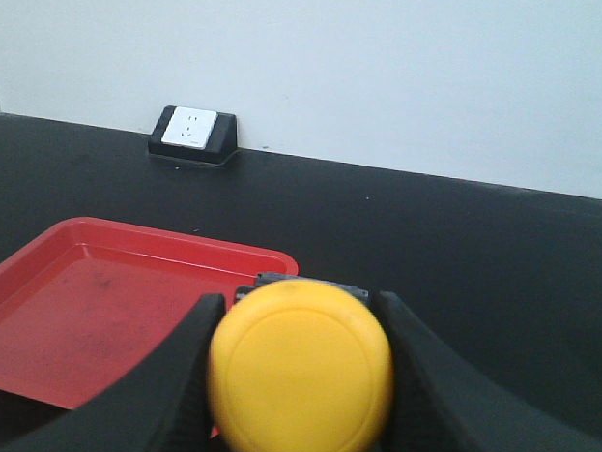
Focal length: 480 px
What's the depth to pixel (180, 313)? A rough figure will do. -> 544mm
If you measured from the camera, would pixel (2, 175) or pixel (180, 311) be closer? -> pixel (180, 311)
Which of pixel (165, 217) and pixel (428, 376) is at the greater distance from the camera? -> pixel (165, 217)
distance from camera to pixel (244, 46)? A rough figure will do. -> 856mm
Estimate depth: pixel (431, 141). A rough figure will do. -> 859mm
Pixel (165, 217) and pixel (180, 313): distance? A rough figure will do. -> 222mm
